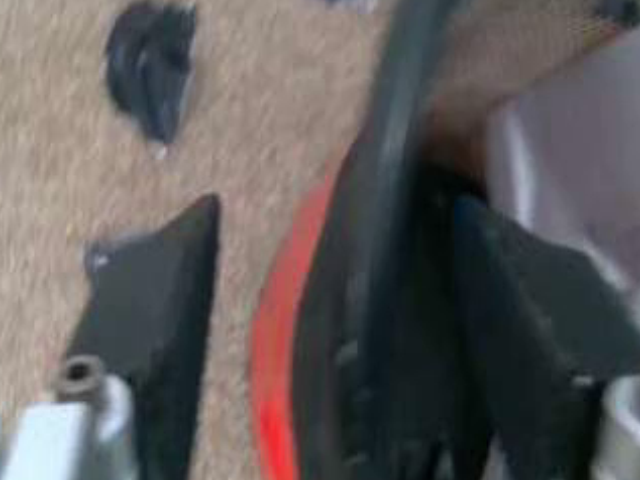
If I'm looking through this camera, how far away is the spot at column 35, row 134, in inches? That's 13.3 inches.
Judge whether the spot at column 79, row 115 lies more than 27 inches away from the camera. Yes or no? no
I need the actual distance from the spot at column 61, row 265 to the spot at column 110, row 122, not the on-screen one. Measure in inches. ~2.5 inches
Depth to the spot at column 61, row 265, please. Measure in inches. 13.1 inches or so.
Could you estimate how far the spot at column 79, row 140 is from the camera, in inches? 13.5 inches from the camera.
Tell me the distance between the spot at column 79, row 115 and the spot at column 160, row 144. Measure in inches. Around 1.7 inches, point to point.
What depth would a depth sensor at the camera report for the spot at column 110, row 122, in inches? 13.7 inches, roughly.
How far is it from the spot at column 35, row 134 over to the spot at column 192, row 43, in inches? About 3.6 inches.
